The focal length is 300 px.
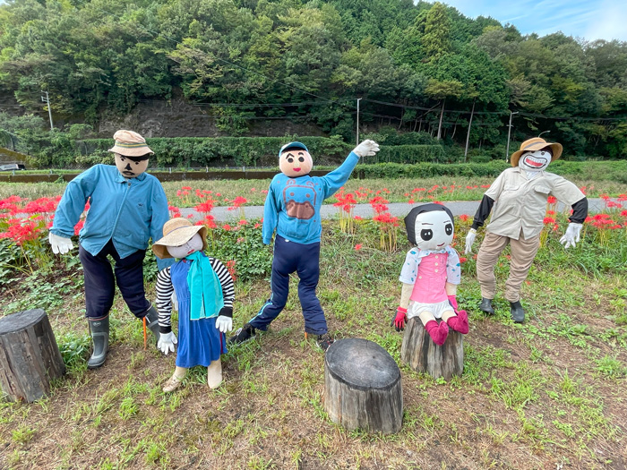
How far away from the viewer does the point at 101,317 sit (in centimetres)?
265

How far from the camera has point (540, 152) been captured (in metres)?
3.01

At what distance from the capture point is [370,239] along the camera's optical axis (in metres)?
5.11

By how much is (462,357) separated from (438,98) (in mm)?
40950

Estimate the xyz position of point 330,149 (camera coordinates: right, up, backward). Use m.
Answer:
(1.54, 7.89, -27.70)

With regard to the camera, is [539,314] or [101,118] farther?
[101,118]

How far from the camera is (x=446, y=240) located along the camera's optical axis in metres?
2.47

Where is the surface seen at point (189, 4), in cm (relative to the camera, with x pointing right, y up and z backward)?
(-1365, 2543, -3288)

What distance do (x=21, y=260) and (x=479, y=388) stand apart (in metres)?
5.95

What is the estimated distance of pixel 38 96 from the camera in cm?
2895

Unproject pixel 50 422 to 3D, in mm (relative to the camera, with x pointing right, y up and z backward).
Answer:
(-1864, -1328, -2119)

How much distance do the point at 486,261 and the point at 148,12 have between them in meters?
42.0

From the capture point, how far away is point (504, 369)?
104 inches

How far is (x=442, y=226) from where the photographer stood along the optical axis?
96.1 inches

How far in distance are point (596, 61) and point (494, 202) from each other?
61.4 meters

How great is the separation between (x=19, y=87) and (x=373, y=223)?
40.9 metres

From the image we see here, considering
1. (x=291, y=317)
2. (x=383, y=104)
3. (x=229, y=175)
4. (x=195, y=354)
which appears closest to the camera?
(x=195, y=354)

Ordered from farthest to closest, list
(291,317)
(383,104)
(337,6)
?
(337,6)
(383,104)
(291,317)

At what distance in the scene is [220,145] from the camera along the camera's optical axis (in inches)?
1021

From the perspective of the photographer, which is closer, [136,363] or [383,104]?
[136,363]

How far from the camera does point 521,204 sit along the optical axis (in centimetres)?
312

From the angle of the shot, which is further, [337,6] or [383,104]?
[337,6]

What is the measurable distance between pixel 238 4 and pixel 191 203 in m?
45.2
